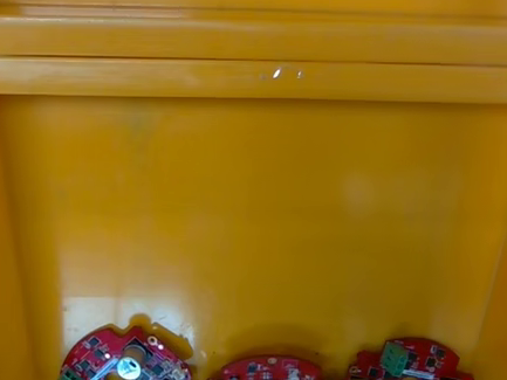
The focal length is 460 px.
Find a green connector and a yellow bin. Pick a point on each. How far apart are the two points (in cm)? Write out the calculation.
Green connector: at (392, 358), depth ≈ 30.1 cm
Yellow bin: at (200, 114), depth ≈ 25.3 cm
Difference across the image ≈ 19.8 cm
Depth difference = 30.1 - 25.3 = 4.8 cm
Total distance = sqrt(difference across the image^2 + depth difference^2) = sqrt(19.8^2 + 4.8^2) = 20.4 cm
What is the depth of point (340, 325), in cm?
30.1
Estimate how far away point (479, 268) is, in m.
0.29
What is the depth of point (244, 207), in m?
0.27
